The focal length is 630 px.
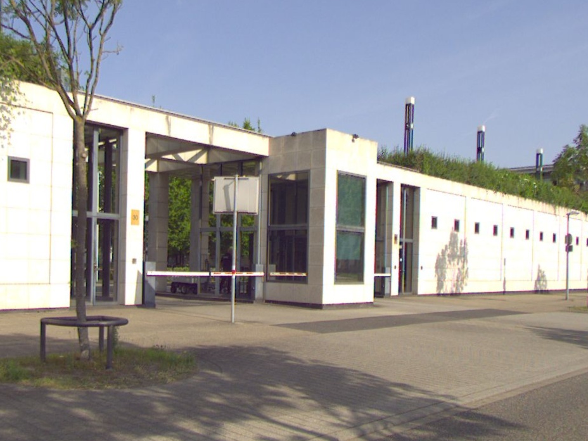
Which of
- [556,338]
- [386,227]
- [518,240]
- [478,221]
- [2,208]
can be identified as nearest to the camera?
[2,208]

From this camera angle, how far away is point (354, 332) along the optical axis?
1411cm

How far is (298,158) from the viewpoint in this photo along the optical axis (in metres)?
21.2

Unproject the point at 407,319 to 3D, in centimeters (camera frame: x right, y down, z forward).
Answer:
(302, 260, 1765)

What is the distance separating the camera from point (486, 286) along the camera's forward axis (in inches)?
1407

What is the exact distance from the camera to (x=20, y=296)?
14.5 metres

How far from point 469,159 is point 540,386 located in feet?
90.6

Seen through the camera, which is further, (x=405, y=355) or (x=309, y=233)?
(x=309, y=233)

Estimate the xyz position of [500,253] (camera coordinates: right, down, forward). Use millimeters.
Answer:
(11244, 1866, 37302)

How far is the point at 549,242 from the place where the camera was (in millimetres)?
43315

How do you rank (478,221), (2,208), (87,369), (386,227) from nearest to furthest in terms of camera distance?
(87,369)
(2,208)
(386,227)
(478,221)

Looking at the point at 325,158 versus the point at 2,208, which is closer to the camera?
the point at 2,208

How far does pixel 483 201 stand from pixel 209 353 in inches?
1102

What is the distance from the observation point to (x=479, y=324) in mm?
17399

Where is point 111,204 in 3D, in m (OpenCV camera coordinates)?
(-5.64, -0.50, 18.96)

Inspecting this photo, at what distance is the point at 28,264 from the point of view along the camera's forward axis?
14742 mm

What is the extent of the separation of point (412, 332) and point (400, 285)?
1793 cm

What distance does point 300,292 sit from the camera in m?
20.8

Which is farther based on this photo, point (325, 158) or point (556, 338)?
point (325, 158)

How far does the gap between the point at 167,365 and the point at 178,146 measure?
12.9 m

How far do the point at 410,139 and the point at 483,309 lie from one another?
39.2 feet

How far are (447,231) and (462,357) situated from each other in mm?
21543

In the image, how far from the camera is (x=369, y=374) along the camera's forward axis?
907cm
